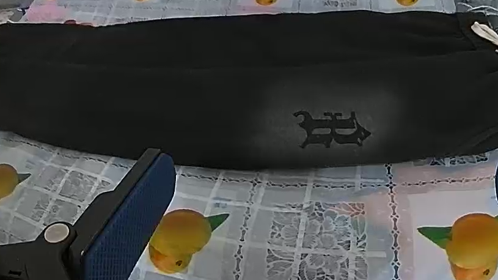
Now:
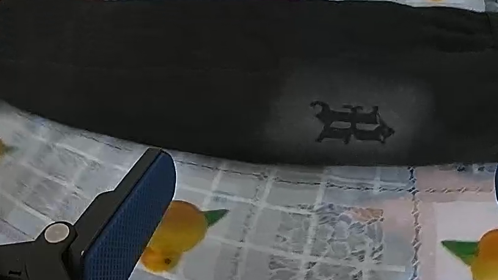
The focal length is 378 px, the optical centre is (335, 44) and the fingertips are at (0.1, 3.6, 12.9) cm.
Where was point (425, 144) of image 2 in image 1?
[399, 143]
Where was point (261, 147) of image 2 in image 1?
[252, 155]
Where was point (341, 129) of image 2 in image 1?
[322, 135]
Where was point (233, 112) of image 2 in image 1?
[225, 126]
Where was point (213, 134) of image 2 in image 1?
[208, 146]
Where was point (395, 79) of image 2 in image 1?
[369, 85]
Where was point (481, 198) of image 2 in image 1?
[453, 188]
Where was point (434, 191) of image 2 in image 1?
[410, 184]
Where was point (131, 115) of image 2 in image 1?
[131, 135]
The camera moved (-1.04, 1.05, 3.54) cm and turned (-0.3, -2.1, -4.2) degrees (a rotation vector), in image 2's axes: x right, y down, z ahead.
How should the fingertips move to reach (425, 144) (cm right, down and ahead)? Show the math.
Match in image 1: (399, 143)
Lens distortion: too large to triangulate
Estimated depth ≈ 30.0 cm
Right of the camera ≈ 7.4 cm
Down from the camera ≈ 8.3 cm
Offset = (right, down, depth) − fingertips = (7.4, 8.3, 30.0) − (0.1, 3.6, 12.9) = (7.3, 4.7, 17.1) cm
Would closing now pinch that exact spot? no
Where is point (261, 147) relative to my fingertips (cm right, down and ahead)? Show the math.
Match in image 1: (252, 155)
Lens distortion: small
Without the rotation = (252, 155) rotated by (0.3, 2.1, 4.2) degrees = (259, 146)
Parallax in x = 259 − 261 = -2 px, too small to triangulate
Estimated depth ≈ 29.4 cm
Right of the camera ≈ -6.0 cm
Down from the camera ≈ 8.3 cm
Offset = (right, down, depth) − fingertips = (-6.0, 8.3, 29.4) − (0.1, 3.6, 12.9) = (-6.1, 4.7, 16.5) cm
Would closing now pinch that exact spot? no
